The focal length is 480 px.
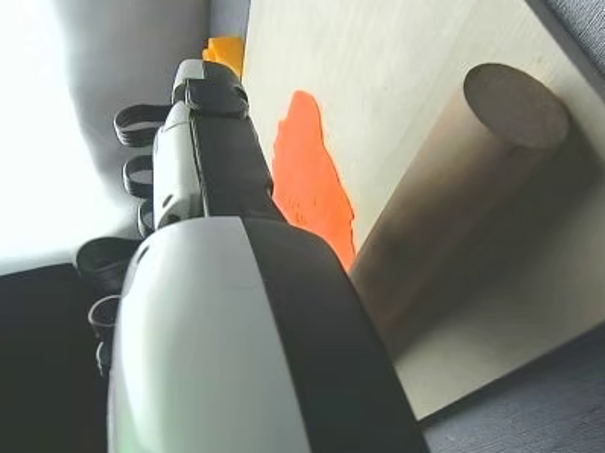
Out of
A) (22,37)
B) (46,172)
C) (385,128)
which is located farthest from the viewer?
(46,172)

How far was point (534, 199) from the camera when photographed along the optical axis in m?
0.14

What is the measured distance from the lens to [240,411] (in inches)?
2.17

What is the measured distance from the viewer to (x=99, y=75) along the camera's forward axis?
40.1cm

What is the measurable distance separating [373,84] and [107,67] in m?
0.27

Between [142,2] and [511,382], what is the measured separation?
0.36 metres

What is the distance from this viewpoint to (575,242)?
4.94 inches

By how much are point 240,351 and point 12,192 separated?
1.511 ft

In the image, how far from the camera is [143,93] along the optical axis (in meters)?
0.42

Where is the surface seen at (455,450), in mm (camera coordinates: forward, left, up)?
(191, -66, -96)

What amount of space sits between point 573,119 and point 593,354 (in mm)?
66

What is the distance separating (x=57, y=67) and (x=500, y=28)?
1.143 ft

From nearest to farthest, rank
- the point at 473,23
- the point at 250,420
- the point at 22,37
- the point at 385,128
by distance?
the point at 250,420, the point at 473,23, the point at 385,128, the point at 22,37

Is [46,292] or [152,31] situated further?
[46,292]

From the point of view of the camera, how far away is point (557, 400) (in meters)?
0.14

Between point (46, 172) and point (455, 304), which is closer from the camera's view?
point (455, 304)

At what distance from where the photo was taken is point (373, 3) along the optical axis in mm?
196

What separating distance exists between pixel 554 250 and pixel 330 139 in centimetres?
13.4

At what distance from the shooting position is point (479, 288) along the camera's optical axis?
160 mm

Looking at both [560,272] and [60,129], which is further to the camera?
[60,129]

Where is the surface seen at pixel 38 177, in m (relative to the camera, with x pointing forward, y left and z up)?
(0.445, 0.234, 0.043)

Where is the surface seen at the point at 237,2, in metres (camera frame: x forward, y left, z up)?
(0.334, 0.041, 0.144)

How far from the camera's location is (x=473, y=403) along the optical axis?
17.7 centimetres
